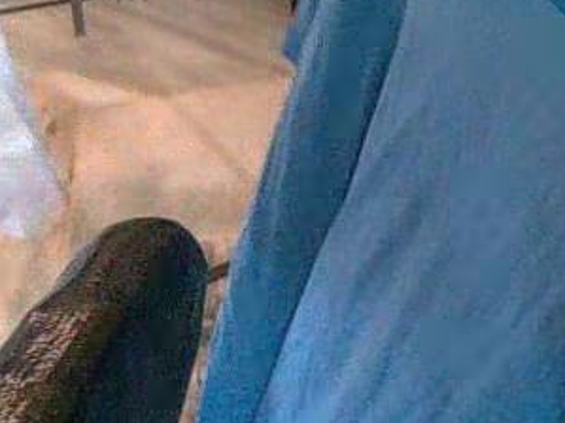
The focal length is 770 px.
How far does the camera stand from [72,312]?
0.075m

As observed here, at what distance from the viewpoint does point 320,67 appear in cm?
39.2

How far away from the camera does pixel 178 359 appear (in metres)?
0.093

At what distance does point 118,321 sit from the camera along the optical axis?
7.5cm

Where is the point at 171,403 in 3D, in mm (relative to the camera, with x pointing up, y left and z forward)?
(-22, 12, 90)

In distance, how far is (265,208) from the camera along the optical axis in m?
0.464

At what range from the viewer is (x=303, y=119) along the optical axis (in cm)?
41.3

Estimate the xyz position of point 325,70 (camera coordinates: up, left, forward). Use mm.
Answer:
(71, -23, 392)

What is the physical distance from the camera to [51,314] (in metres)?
0.076

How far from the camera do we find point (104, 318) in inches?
2.93

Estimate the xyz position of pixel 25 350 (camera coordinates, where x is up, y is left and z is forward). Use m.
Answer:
(-0.012, 0.022, 0.071)

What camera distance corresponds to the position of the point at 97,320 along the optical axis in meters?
0.074
